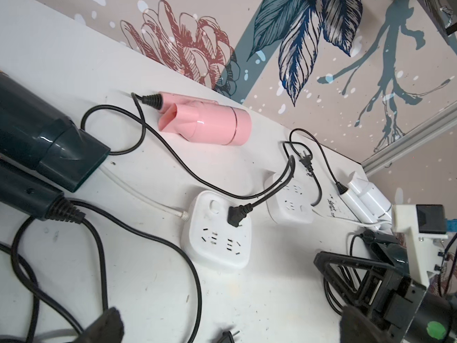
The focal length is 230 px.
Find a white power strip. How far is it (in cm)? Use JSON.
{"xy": [215, 244], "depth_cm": 31.0}
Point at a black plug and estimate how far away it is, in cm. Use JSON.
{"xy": [238, 212], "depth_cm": 33.6}
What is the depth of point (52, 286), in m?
0.223
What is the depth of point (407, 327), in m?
0.229
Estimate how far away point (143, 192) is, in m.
0.322
